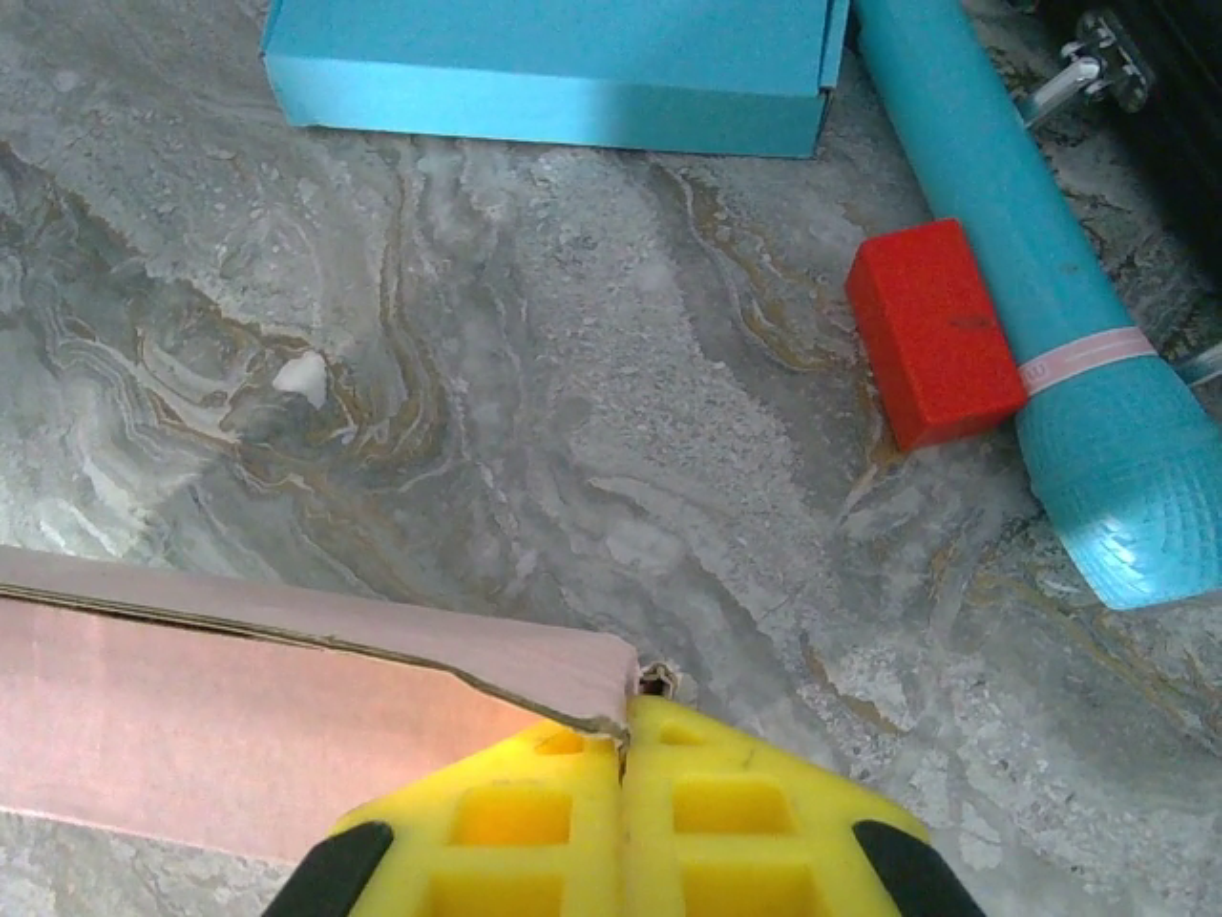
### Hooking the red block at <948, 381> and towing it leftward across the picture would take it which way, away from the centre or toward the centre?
toward the centre

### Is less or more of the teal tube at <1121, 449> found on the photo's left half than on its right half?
less

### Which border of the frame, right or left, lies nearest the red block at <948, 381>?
right

